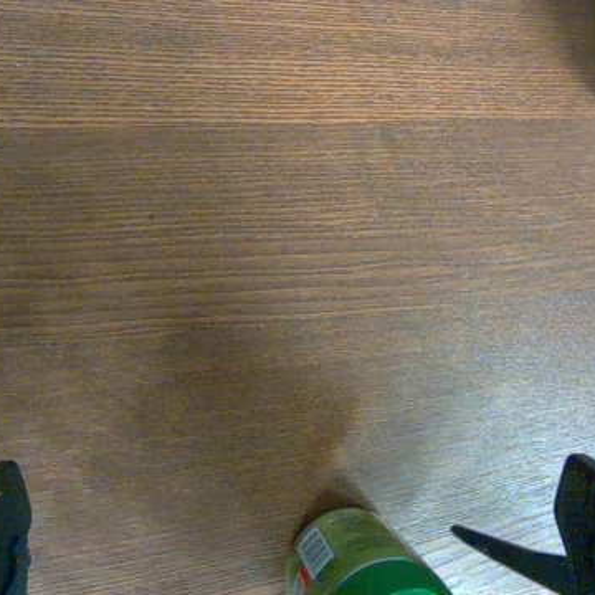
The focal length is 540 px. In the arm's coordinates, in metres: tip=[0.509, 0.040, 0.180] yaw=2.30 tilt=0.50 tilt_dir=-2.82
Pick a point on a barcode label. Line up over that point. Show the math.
Barcode label: pixel (314, 551)
Where the gripper would land: (214, 364)
Offset right in the image ~ 0.048 m
Offset up in the image ~ -0.091 m
Image right, in the arm's axes = (cos(yaw), sin(yaw)) = (cos(2.30), sin(2.30)) = (-0.666, 0.746)
Image up, in the arm's axes = (-sin(yaw), cos(yaw)) = (-0.746, -0.666)
Move = offset right * image right + offset up * image up = 0.048 * (-0.666, 0.746) + (-0.091) * (-0.746, -0.666) = (0.036, 0.096) m
Target = tip + move = (0.509, 0.040) + (0.036, 0.096) = (0.545, 0.136) m
Distance to move = sqrt(0.036**2 + 0.096**2) = 0.103 m
Lined up to begin with (within 0.02 m)? 0.103 >= 0.02, so no
